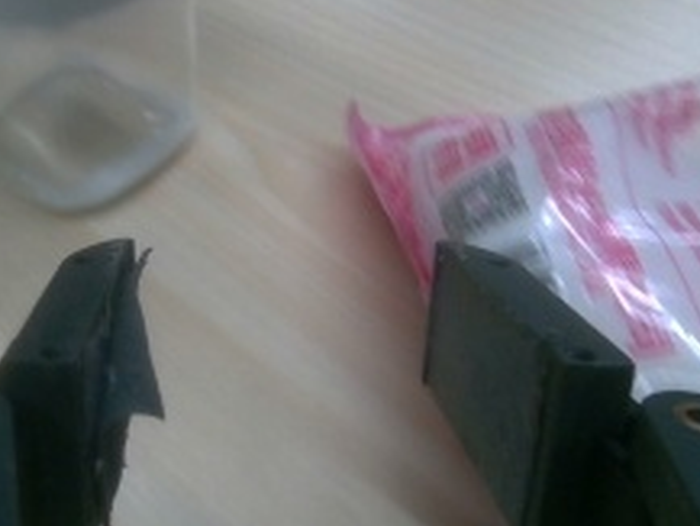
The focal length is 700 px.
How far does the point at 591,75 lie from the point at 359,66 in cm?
9.6

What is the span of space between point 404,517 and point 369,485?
0.010m

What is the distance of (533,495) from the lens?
80 mm

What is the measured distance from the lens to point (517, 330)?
0.272 ft

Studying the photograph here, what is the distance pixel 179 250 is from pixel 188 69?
0.200 ft

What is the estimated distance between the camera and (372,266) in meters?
0.217

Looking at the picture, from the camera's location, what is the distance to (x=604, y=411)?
77 millimetres

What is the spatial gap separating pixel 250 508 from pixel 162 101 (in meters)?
0.122

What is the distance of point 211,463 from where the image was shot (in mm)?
167

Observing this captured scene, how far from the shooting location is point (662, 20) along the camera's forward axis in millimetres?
346

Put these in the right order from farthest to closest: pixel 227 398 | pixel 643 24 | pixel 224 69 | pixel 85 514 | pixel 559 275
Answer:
pixel 643 24
pixel 224 69
pixel 227 398
pixel 559 275
pixel 85 514

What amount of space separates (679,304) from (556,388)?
86 mm

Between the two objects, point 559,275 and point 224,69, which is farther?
point 224,69

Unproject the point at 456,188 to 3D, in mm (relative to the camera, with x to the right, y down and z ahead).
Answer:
(25, -19, 181)

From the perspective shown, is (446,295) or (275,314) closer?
(446,295)

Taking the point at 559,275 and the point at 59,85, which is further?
the point at 59,85

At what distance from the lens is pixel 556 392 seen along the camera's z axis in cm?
7.7

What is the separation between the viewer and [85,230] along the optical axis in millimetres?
206

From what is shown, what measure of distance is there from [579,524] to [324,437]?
10.2 centimetres

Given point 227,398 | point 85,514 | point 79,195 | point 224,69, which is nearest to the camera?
point 85,514

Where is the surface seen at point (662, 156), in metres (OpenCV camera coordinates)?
(0.071, -0.025, 0.177)

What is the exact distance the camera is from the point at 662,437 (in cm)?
7.1

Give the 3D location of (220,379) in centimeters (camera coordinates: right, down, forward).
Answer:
(-3.4, 3.0, 18.2)
